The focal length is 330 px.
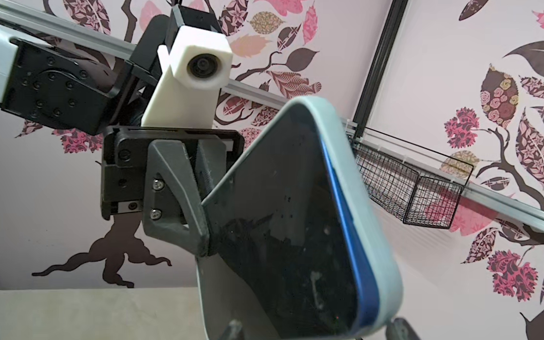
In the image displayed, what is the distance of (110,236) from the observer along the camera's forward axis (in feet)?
2.531

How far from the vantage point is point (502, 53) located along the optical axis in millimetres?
607

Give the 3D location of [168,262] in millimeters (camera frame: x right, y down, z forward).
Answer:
(-242, 205, 843)

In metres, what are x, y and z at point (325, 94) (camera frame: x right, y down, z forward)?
(0.148, -0.196, 0.881)

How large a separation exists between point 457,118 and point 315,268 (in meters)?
0.714

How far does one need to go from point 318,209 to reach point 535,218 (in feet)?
1.955

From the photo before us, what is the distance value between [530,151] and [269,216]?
0.631 metres

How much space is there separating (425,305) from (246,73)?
63.5 cm

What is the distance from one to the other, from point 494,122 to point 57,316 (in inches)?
34.18

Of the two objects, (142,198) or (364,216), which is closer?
(364,216)

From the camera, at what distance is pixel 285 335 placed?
0.410 feet

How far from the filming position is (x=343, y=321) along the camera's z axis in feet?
0.304

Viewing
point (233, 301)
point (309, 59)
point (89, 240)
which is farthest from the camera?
point (309, 59)

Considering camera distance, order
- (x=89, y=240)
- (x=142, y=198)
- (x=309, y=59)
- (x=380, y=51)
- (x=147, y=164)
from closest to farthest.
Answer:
(x=147, y=164), (x=142, y=198), (x=89, y=240), (x=309, y=59), (x=380, y=51)

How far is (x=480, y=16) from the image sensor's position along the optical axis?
66.0 cm

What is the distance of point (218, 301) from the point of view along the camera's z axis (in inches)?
7.38

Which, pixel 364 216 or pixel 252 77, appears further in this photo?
pixel 252 77

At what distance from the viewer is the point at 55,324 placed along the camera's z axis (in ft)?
1.976

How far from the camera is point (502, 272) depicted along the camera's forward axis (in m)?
0.565

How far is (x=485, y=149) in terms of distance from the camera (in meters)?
0.616

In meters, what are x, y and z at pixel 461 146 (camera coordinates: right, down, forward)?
(0.414, -0.047, 0.662)

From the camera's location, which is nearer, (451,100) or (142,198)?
(142,198)

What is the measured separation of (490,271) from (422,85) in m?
0.428
